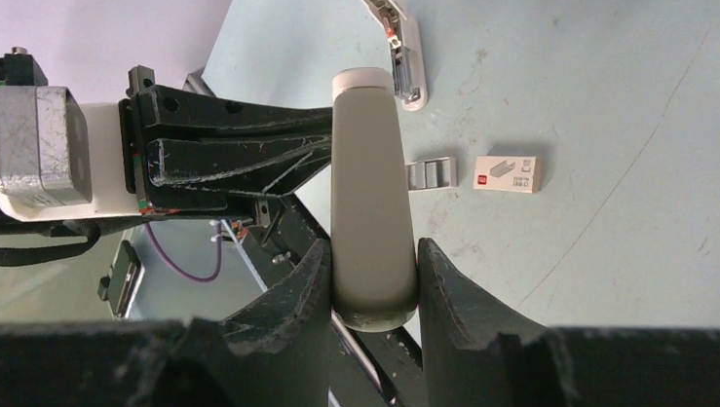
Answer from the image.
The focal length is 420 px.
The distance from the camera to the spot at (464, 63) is 40.7 centimeters.
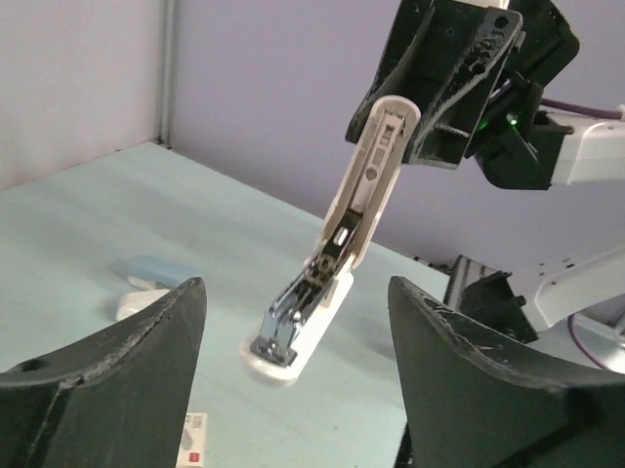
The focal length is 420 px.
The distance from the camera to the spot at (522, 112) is 35.2 centimeters.
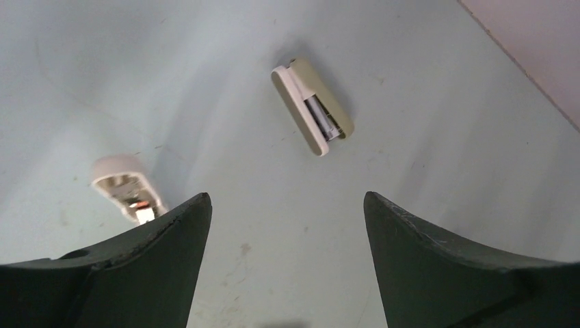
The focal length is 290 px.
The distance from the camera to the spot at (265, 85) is 32.3 centimeters.
